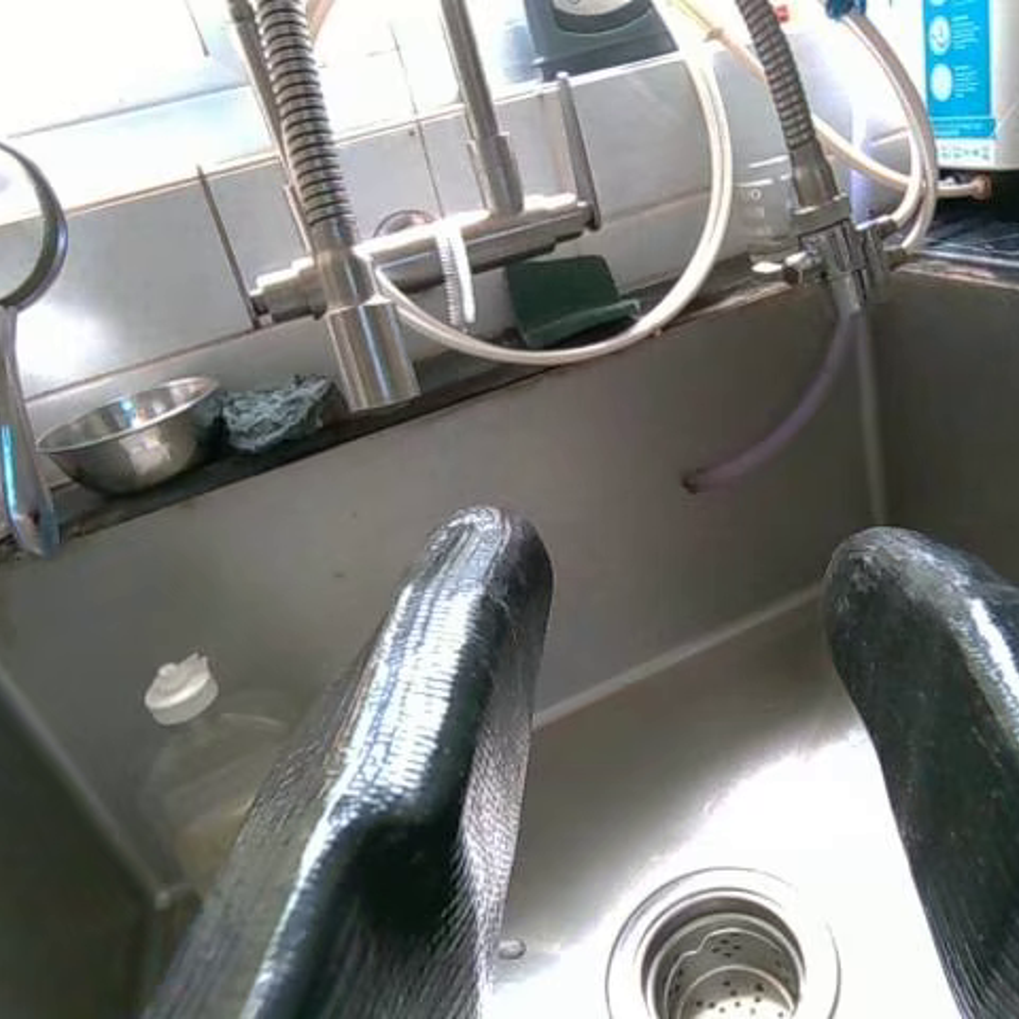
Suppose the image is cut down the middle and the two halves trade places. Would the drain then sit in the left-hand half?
Yes

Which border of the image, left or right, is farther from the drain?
Left

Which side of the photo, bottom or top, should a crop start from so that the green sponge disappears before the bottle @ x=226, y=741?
Top

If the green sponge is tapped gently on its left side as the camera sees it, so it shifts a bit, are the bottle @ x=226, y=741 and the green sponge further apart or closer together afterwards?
Further apart

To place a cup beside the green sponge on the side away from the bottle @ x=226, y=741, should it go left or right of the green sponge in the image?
Right

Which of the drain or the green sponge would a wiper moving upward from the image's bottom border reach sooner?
The drain

